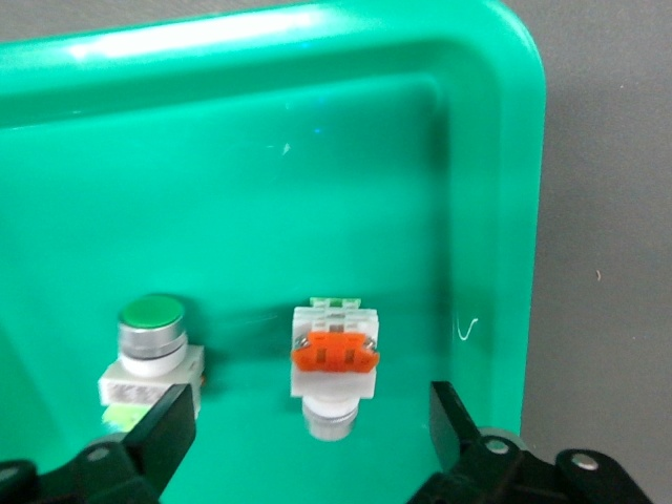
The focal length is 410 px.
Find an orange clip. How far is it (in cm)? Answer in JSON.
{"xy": [334, 352], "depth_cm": 17.6}
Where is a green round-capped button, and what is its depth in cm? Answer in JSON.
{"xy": [150, 312], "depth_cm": 18.4}
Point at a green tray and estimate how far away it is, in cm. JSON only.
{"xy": [246, 165], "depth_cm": 16.8}
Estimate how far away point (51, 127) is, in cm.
16.0
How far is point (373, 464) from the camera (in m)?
0.24
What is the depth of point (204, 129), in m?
0.16
